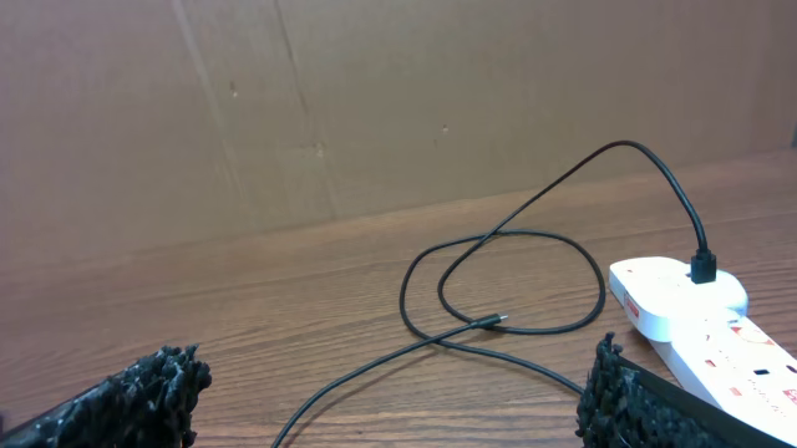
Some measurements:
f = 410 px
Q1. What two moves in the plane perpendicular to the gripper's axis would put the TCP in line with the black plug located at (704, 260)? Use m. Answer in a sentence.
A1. You'd move 0.209 m right and 0.066 m down.

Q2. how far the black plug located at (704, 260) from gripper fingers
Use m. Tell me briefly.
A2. Approximately 0.275 m.

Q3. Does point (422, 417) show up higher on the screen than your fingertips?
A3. No.

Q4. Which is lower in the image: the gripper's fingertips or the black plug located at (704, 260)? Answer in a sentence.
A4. In the image, the gripper's fingertips appear lower than the black plug located at (704, 260).

